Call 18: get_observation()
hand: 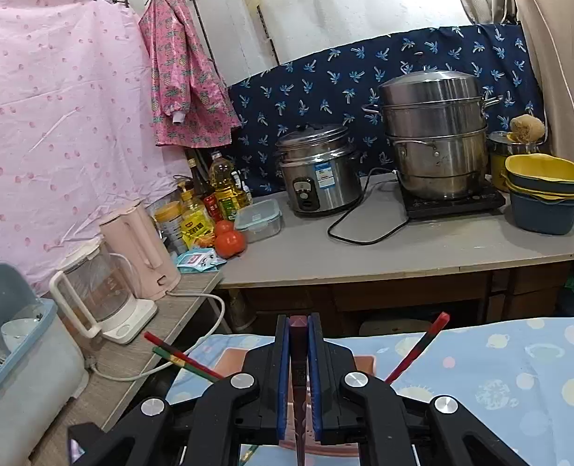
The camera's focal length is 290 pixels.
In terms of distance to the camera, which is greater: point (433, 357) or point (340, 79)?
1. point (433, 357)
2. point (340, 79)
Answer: 2
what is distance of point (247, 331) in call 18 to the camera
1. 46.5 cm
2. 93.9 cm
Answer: 2
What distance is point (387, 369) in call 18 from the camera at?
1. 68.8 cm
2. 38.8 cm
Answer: 2
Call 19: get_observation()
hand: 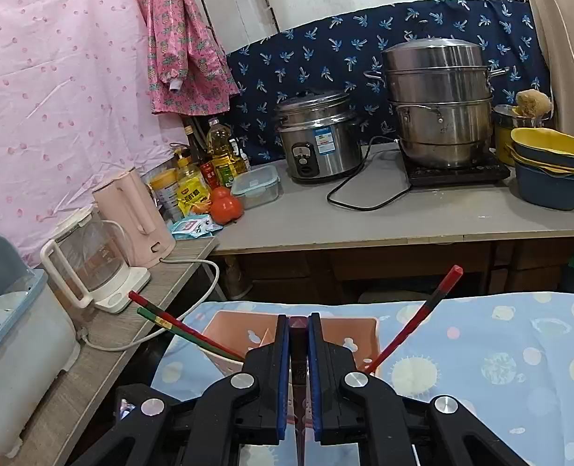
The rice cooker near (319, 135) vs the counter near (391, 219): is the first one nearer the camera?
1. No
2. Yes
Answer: 1
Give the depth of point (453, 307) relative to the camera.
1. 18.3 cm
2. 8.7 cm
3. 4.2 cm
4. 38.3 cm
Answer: 4
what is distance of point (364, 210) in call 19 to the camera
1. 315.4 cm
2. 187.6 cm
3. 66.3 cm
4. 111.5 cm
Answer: 3
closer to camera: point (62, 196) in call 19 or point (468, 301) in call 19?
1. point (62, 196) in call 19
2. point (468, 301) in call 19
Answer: 2
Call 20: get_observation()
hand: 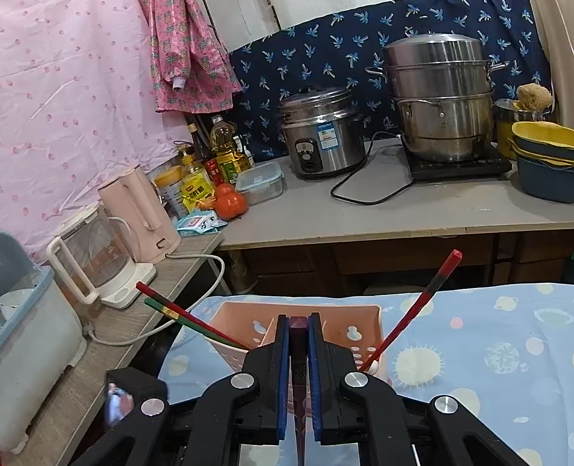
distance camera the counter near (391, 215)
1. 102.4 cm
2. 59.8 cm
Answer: 2
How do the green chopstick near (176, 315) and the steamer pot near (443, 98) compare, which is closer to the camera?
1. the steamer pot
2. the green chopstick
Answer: 2
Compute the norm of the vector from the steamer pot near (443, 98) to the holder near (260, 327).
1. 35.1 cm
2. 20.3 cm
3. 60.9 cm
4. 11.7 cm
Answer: 3
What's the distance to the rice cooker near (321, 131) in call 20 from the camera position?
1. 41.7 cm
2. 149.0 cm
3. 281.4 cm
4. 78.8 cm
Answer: 4
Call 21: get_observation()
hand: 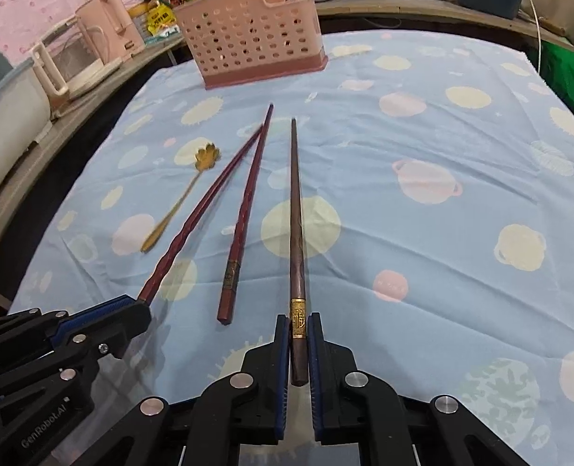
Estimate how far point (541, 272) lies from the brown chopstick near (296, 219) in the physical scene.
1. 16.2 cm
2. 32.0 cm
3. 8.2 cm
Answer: 1
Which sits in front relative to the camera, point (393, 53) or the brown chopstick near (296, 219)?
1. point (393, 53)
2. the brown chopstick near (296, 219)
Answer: 2
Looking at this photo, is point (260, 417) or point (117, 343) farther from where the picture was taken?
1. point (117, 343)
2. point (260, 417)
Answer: 1
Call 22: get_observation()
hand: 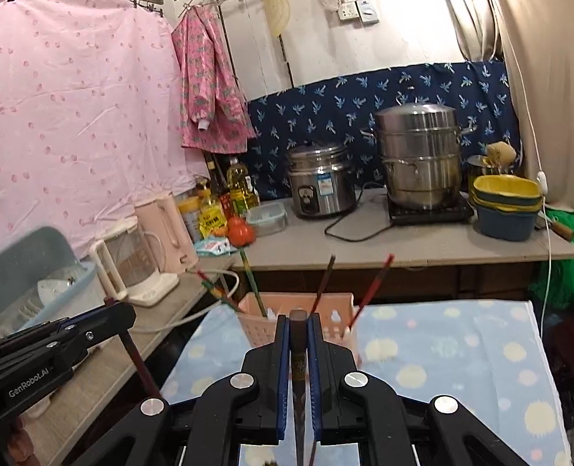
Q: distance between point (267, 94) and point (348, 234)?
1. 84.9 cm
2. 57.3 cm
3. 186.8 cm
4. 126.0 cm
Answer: 1
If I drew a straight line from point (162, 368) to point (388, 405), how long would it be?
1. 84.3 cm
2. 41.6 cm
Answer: 1
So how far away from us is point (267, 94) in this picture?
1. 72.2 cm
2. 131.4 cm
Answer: 2
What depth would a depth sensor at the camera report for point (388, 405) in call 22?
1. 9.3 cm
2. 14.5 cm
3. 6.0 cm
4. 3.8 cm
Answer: 3
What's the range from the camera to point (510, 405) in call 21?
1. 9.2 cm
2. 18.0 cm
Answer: 1
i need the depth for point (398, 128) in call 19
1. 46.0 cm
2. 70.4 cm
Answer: 2
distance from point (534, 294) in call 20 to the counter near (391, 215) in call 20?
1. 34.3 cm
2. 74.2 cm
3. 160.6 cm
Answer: 1
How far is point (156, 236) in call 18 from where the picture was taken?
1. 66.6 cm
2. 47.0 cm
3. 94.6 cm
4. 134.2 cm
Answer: 1
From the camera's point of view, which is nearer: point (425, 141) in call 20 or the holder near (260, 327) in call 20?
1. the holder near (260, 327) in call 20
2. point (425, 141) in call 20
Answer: 1
